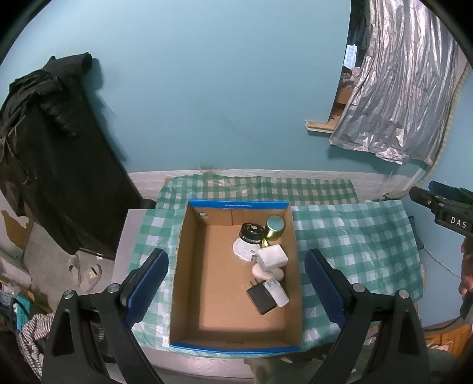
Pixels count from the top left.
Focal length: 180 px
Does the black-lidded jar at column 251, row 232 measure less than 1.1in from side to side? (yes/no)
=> no
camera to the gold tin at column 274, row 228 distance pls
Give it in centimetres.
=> 40cm
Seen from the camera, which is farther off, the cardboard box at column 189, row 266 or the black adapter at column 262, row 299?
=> the cardboard box
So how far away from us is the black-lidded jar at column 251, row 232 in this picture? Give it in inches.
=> 16in
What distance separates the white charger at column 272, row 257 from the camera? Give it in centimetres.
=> 37cm
